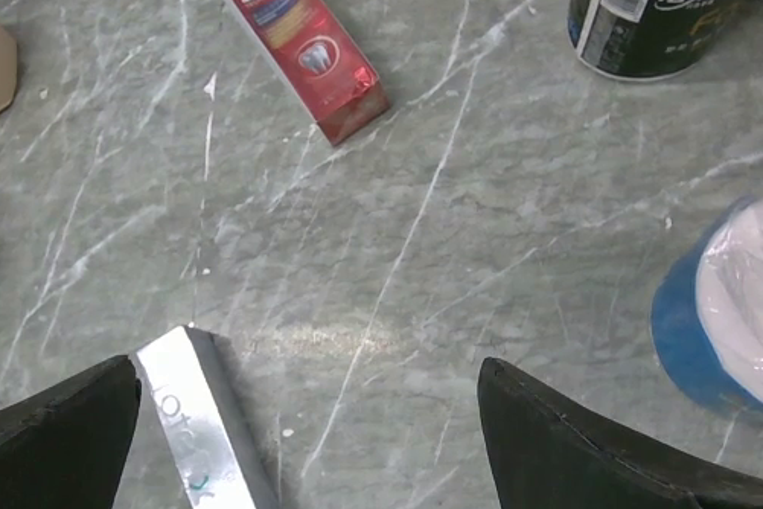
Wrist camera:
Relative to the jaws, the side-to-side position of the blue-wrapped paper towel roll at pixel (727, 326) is 0.187 m to the right.
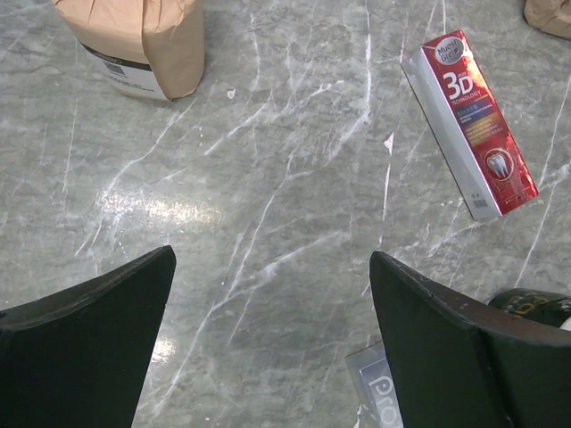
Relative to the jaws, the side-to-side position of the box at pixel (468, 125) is 0.194 m to the right.
